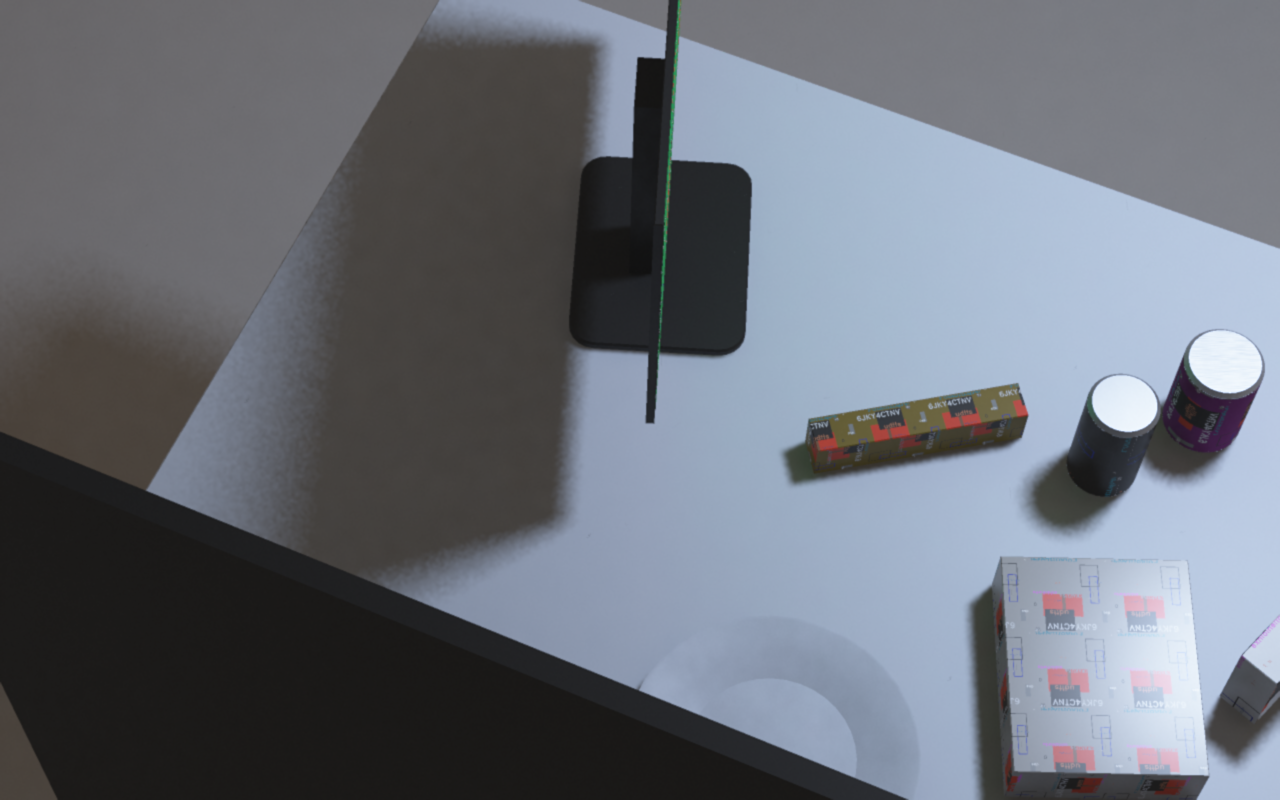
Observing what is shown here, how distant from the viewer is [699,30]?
3706mm

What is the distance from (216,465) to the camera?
2404mm

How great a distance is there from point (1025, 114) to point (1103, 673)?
1.54m

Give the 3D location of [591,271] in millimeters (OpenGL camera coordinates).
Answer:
(-47, 124, -2506)

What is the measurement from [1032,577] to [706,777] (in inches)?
24.66

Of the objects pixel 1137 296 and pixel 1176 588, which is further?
pixel 1137 296

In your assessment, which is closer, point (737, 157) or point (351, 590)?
point (351, 590)

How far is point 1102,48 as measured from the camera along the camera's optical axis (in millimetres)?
3704

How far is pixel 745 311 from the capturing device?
8.160ft

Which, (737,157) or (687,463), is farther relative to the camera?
(737,157)

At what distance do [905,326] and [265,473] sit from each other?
2.054 feet

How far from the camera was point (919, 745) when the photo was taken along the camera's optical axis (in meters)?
2.26

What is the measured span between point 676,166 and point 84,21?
1.43 metres

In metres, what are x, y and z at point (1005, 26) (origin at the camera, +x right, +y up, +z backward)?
(0.526, 0.537, -3.720)

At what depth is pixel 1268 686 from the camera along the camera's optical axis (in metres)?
2.23

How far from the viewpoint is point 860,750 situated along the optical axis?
7.444 ft

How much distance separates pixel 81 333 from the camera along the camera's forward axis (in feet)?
11.27
